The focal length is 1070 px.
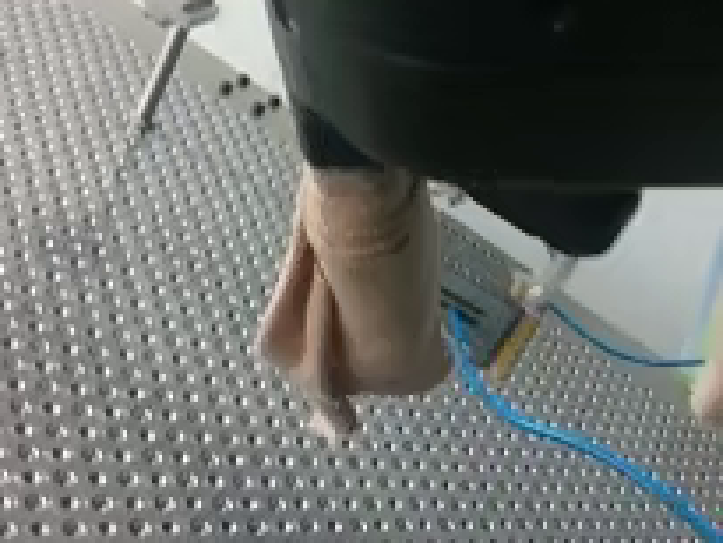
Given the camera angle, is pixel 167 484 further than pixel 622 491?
No

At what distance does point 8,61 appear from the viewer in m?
0.76

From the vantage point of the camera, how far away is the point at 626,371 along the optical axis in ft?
2.67

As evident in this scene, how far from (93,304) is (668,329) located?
0.54 metres

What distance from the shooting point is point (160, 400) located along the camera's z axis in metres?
0.57

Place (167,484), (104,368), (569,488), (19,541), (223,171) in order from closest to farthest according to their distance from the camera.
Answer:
1. (19,541)
2. (167,484)
3. (104,368)
4. (569,488)
5. (223,171)

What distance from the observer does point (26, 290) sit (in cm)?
59.0

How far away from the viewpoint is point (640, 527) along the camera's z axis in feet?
2.18

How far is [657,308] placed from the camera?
965 mm

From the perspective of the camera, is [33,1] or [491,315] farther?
[33,1]

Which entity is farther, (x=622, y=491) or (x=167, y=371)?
(x=622, y=491)

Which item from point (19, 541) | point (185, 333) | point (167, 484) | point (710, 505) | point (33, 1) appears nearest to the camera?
point (19, 541)

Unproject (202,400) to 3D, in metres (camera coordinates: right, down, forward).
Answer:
(-0.082, 0.068, 0.581)

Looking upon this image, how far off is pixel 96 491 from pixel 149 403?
68mm

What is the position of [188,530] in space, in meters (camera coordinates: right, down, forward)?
(-0.078, 0.119, 0.508)

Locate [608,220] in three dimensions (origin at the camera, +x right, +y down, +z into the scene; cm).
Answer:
(7.3, -1.5, 31.1)

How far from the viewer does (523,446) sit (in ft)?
2.22

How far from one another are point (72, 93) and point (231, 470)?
0.33 m

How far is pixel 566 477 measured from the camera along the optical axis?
2.196 feet

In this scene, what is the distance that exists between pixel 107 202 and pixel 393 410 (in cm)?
21.5

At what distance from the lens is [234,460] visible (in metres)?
0.56

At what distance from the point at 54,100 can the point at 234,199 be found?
0.13 m

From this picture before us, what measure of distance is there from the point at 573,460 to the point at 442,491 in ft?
0.40
